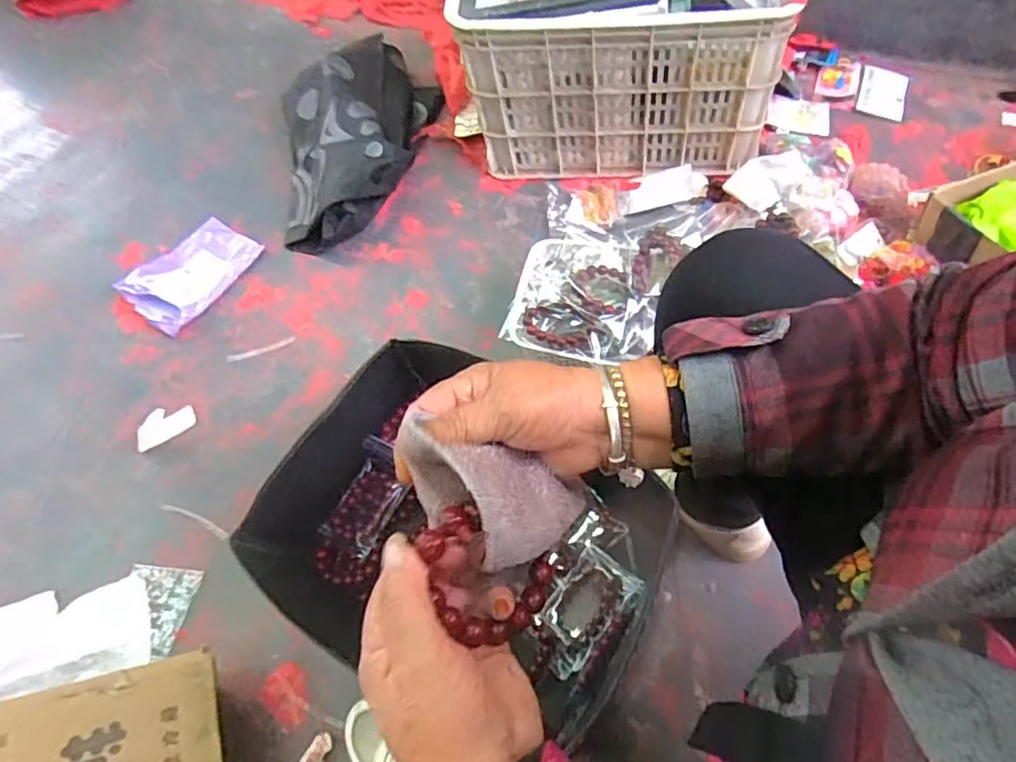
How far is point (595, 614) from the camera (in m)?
0.673
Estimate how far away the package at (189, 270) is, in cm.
101.3
